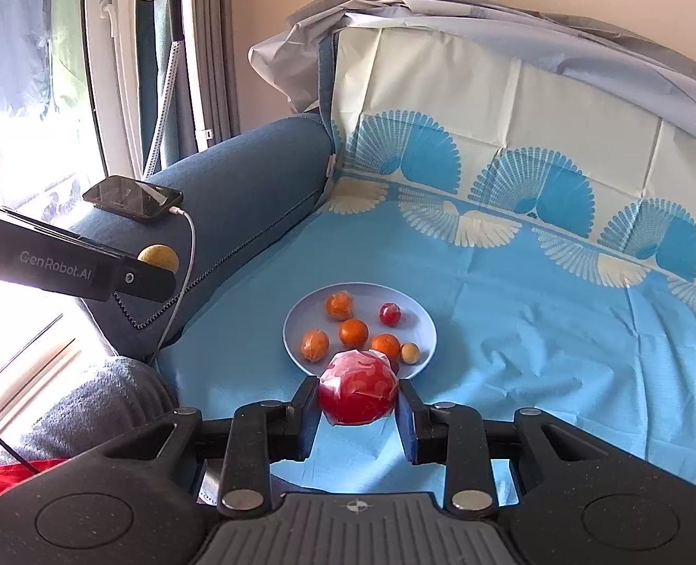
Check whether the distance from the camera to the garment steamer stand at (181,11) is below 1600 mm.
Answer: yes
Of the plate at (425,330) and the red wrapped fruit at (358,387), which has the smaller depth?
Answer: the red wrapped fruit
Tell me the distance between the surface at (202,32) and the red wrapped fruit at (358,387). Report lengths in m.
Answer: 1.138 m
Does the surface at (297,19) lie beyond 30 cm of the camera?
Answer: yes
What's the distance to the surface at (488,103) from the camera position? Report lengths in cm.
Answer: 68.9 cm
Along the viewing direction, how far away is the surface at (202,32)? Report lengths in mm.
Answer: 880 mm
